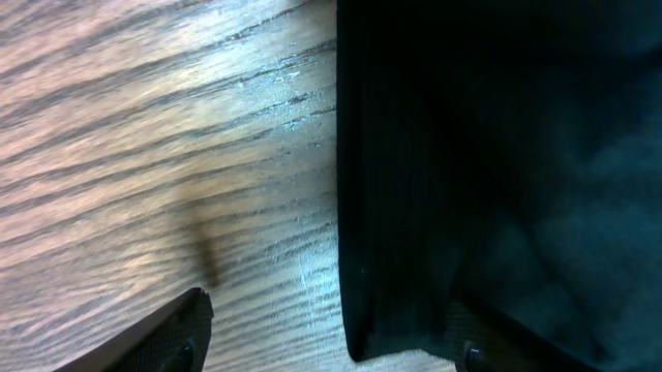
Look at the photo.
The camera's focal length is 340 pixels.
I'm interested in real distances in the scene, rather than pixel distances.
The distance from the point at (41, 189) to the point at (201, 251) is 47 millimetres.
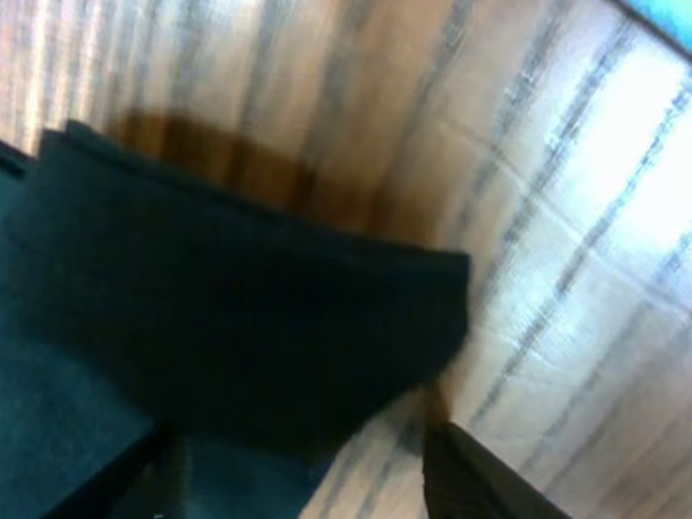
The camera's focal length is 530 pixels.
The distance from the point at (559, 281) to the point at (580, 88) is 29 millimetres.
